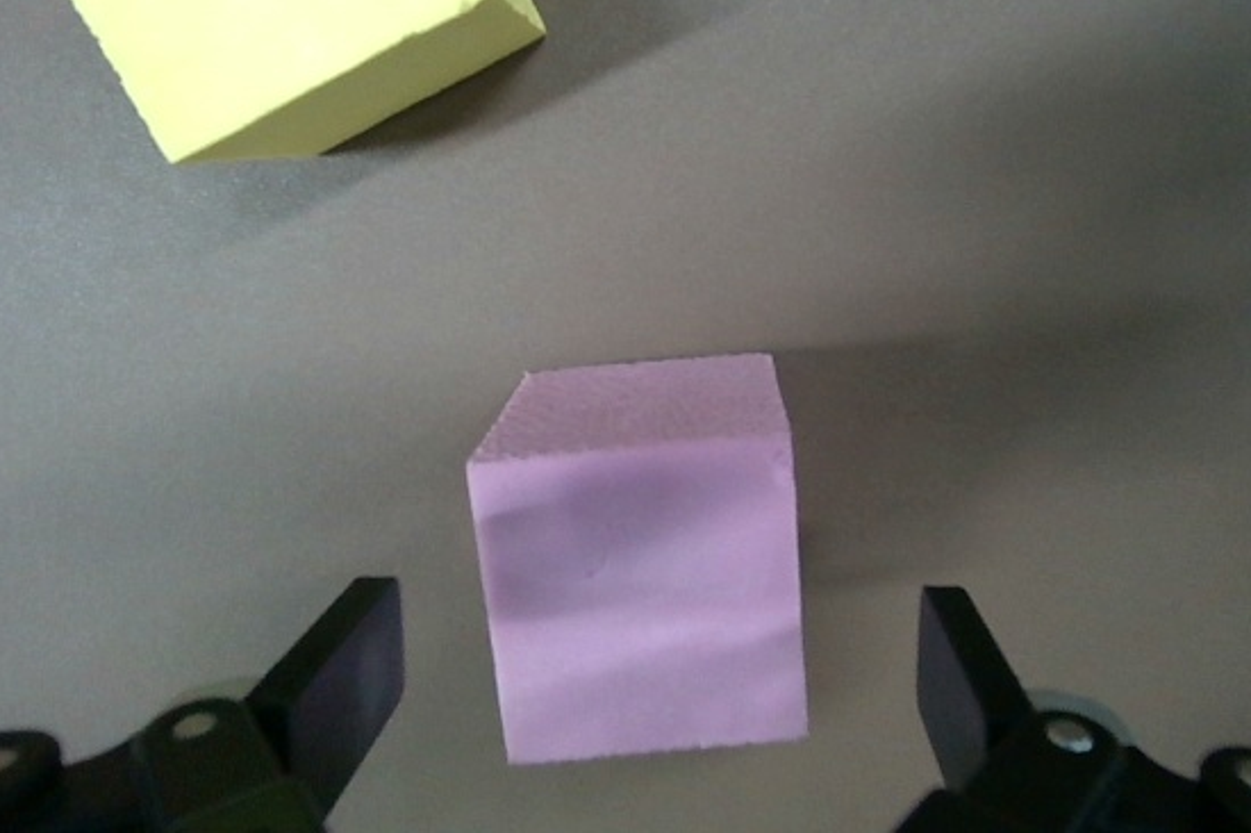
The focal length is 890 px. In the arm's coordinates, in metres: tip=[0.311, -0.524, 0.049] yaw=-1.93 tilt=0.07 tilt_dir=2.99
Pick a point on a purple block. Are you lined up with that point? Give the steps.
Purple block: pixel (631, 485)
Going straight down, the gripper lands at: (661, 625)
Gap right in the picture ≈ -0.005 m
Gap up in the picture ≈ 0.028 m
Picture right, in the arm's axes = (cos(yaw), sin(yaw)) = (cos(-1.93), sin(-1.93)) = (-0.352, -0.936)
Picture up, in the arm's axes = (-sin(yaw), cos(yaw)) = (0.936, -0.352)
Move = gap right × picture right + gap up × picture up = -0.005 × (-0.352, -0.936) + 0.028 × (0.936, -0.352) = (0.028, -0.005) m
New position = tip + move = (0.311, -0.524) + (0.028, -0.005) = (0.339, -0.529) m
Length of the move = √(0.028² + (-0.005)²) = 0.028 m
Lined up (within 0.02 m)? 0.028 ≥ 0.02, so no
